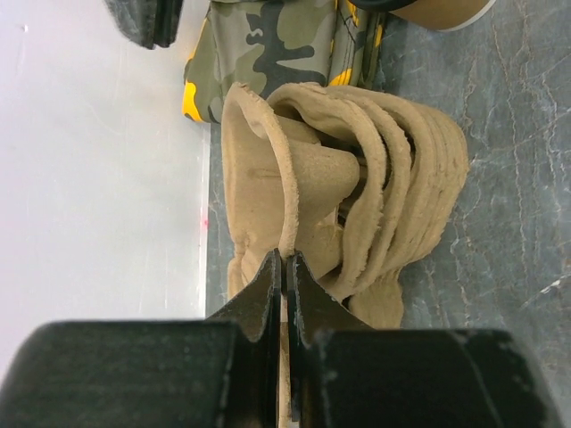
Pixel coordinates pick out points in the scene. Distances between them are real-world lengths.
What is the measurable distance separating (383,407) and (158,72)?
1.540 ft

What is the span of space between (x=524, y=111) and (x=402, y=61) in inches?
3.86

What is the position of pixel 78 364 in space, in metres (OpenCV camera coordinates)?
(-0.019, 0.014, 0.031)

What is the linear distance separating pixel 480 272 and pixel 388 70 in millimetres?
171

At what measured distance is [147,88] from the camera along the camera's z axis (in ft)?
1.370

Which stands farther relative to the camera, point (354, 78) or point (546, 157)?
point (354, 78)

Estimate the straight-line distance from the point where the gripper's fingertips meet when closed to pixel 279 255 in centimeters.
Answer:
1.3

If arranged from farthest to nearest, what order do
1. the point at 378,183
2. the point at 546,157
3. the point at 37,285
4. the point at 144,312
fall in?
1. the point at 144,312
2. the point at 37,285
3. the point at 546,157
4. the point at 378,183

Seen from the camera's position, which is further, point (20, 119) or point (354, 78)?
point (20, 119)

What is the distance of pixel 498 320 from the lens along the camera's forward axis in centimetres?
23.6

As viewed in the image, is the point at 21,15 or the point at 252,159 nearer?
the point at 252,159

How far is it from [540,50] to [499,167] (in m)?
0.073

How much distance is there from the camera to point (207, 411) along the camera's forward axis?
2.9 cm

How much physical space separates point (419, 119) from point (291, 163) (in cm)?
8.2

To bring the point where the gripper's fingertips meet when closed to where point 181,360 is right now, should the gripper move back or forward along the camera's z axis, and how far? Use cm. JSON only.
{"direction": "back", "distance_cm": 11.8}

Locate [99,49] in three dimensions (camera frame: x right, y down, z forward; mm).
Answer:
(-208, -181, 376)

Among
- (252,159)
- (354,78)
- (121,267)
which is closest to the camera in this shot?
(252,159)

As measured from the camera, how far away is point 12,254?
1.139 ft

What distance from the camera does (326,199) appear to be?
0.150m

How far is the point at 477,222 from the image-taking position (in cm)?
24.3

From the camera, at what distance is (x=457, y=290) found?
0.836 ft

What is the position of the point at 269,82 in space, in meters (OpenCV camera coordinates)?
(-0.019, -0.121, 0.319)

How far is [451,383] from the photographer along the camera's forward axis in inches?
1.19

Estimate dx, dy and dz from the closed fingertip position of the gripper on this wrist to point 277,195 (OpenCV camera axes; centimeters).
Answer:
(-0.6, -3.0, 4.8)

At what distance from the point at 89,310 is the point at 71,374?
444mm

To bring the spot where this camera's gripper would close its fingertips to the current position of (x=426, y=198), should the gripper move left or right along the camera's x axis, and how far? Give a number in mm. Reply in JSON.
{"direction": "right", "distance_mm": 69}

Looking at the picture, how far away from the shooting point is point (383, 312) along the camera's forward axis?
0.768ft
